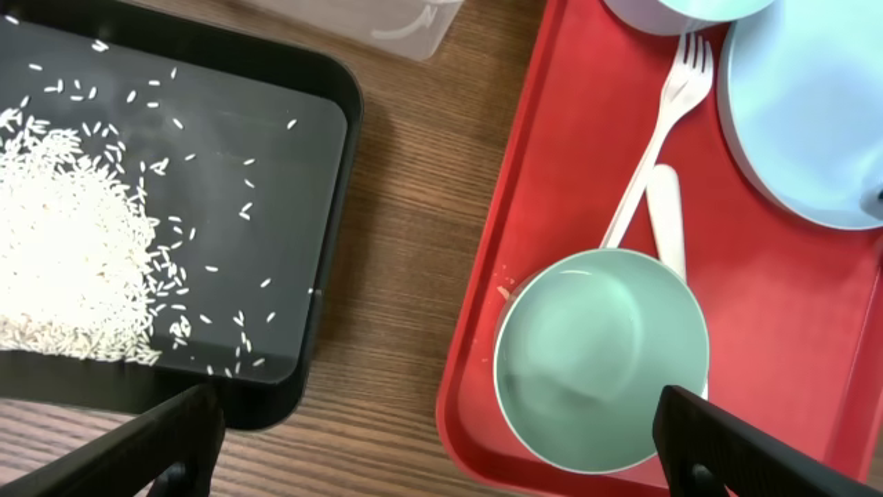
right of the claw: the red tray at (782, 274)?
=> Yes.
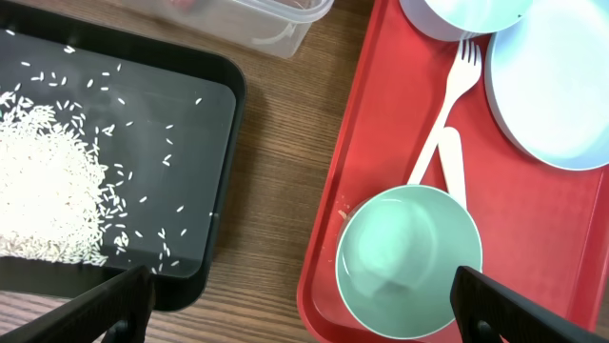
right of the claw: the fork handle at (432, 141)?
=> Yes.
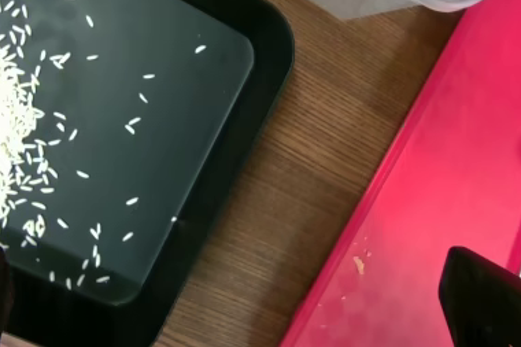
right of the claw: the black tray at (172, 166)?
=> No.
